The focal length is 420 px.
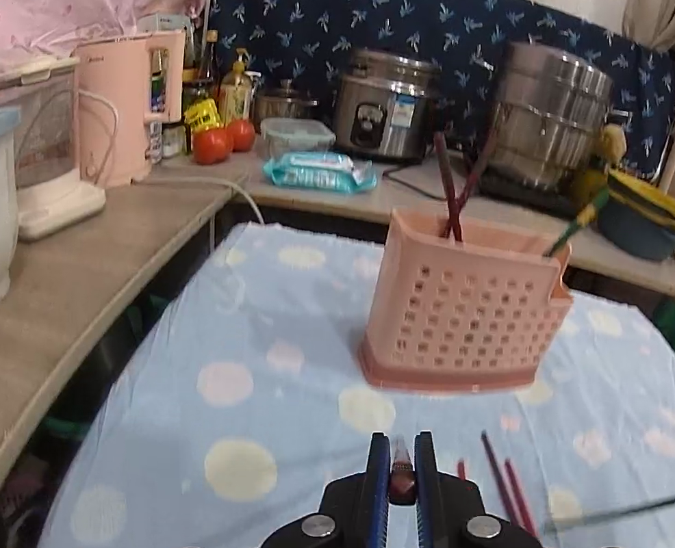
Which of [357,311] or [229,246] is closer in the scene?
[357,311]

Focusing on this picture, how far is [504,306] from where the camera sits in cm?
33.0

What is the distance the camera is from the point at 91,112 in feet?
1.722

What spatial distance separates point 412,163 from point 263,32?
0.626 m

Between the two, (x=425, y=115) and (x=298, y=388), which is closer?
(x=298, y=388)

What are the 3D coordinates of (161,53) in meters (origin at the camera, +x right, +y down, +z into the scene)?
(-0.291, -0.359, 0.568)

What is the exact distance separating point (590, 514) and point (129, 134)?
75.4 cm

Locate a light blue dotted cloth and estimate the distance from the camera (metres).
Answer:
(264, 411), 0.320 metres

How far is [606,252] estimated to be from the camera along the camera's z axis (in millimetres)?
739

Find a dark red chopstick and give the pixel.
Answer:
(401, 481)

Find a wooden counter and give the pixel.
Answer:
(24, 315)

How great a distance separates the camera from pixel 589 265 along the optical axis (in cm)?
67.5

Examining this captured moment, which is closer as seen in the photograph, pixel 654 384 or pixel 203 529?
pixel 203 529

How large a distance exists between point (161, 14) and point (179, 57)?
0.540 meters

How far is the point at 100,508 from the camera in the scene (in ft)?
0.732

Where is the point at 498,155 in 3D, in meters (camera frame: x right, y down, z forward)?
(0.347, -0.275, 0.870)

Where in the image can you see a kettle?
(124, 107)

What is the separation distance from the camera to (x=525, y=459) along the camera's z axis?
30.3 centimetres

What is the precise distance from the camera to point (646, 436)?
0.332 m

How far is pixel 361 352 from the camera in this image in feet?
1.304

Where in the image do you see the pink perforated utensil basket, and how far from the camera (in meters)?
[459, 319], 0.332 meters

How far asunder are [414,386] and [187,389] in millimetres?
200
